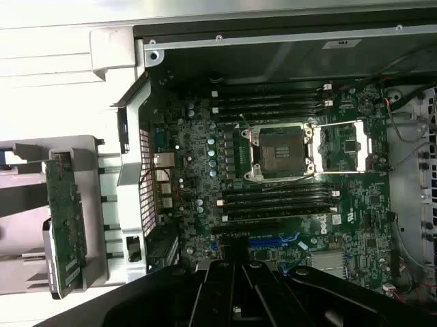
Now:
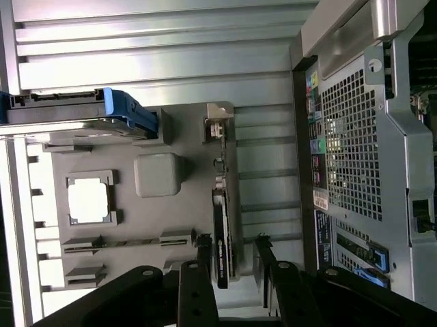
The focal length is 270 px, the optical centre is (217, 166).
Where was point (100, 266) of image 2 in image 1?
out of view
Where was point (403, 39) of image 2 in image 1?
[135, 105]
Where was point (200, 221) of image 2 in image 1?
hidden
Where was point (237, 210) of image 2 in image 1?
[98, 229]
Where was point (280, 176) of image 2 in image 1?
hidden
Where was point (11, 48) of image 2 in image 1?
out of view
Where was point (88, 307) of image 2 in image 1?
on the gripper
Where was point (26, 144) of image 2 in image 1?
out of view
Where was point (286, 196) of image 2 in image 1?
hidden
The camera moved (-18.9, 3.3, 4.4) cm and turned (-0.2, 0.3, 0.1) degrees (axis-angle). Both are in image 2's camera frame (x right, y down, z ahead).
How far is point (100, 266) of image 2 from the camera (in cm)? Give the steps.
In image 1: out of view, so can't triangulate
Depth ≈ 31.7 cm
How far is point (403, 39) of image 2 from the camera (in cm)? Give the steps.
In image 1: (135, 105)
Lens distortion: small
With the camera's turn undone = (135, 105) rotated by (0.2, -0.3, -0.1) degrees = (133, 104)
Parallax in x = 133 − 403 = -270 px
Pixels from centre = 133 − 217 = -84 px
Depth = (focal length × move right − pixels from centre × move ahead) ÷ parallax = (270 × (-18.9) − (-84) × 4.4) ÷ (-270) = (-5103 − (-369.6)) ÷ (-270) = -4733.4 ÷ (-270) = 17.5 cm
